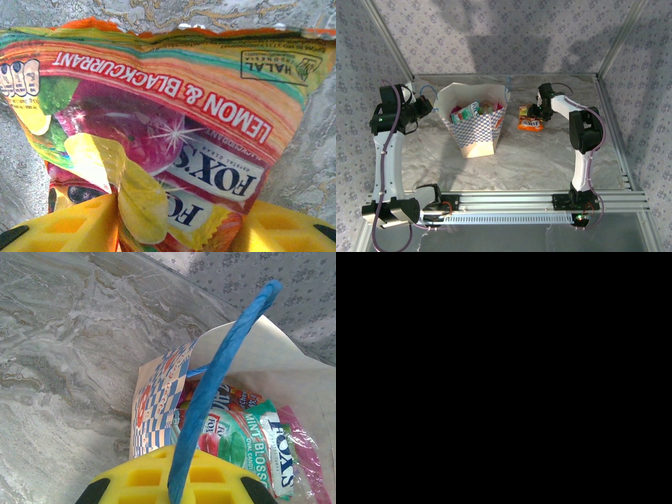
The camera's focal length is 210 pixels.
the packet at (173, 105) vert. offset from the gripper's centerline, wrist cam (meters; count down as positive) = -0.05
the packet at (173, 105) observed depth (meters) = 0.06
